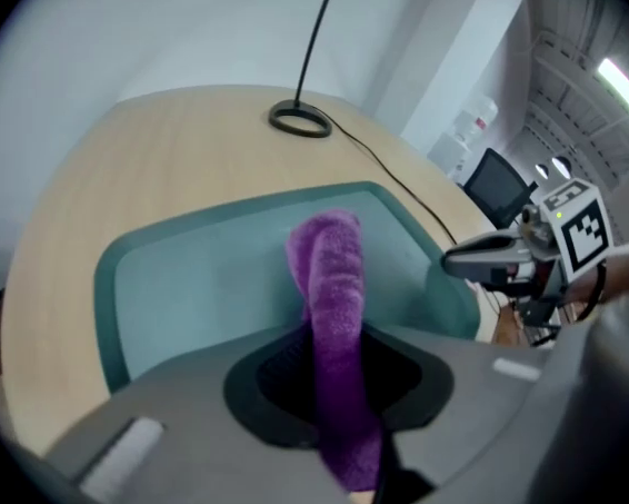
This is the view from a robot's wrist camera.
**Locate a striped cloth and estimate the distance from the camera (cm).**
No striped cloth in view, so I can't say.

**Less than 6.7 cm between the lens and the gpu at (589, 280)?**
I can't tell, because I don't see any gpu.

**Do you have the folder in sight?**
No

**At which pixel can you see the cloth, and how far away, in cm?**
(333, 290), 10 cm

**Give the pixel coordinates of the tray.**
(183, 278)

